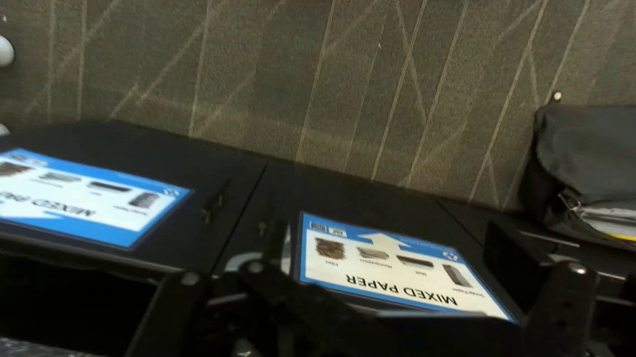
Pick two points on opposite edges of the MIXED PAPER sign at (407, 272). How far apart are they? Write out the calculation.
Physical size ≈ 28.5 cm
Edges: (298, 246), (491, 292)
Apparent size = √((491 - 298)² + (292 - 246)²) = 198 px
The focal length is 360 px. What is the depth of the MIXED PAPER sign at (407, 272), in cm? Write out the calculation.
Depth = focal length · physical size / apparent size = 360 · 28.5 / 198 = 51.8 cm
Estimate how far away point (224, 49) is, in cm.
97.4
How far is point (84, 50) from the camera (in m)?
0.971
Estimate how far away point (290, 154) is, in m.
1.060
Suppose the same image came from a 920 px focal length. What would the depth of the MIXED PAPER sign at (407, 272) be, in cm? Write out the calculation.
Depth = focal length · physical size / apparent size = 920 · 28.5 / 198 = 132.4 cm
